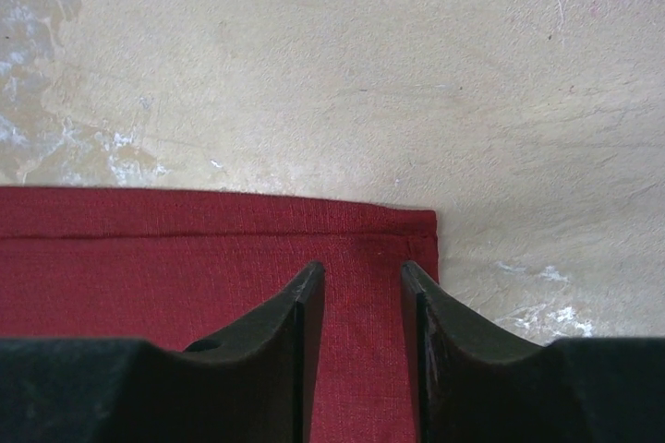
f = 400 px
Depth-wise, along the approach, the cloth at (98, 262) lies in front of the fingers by 34 millimetres.
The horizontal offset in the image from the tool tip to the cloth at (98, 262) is 138 millimetres to the left.
